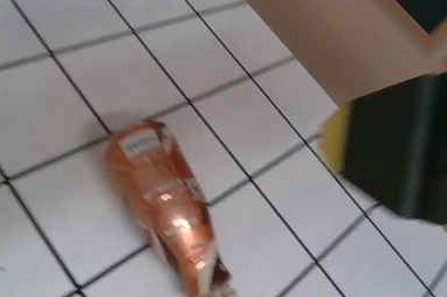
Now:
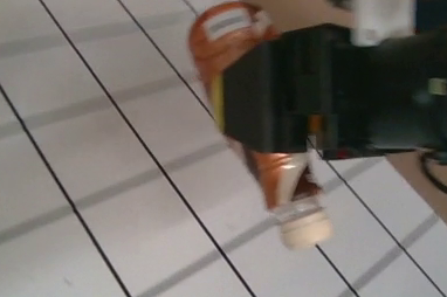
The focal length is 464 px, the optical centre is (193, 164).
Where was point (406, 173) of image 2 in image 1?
hidden
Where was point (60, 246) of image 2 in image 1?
out of view
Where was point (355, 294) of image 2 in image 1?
[318, 266]
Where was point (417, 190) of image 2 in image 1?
hidden
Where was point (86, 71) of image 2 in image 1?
[20, 20]
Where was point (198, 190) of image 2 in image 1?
hidden
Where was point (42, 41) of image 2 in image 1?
out of view
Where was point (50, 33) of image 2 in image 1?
out of view
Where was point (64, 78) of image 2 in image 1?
out of view
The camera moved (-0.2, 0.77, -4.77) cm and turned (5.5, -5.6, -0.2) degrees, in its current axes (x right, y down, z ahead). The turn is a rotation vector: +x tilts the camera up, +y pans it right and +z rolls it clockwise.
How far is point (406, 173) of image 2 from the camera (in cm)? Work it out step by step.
Same point in image 1: hidden, so can't triangulate
Depth ~ 60.0 cm
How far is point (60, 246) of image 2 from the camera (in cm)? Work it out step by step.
Same point in image 1: out of view, so can't triangulate
Depth ~ 38.4 cm
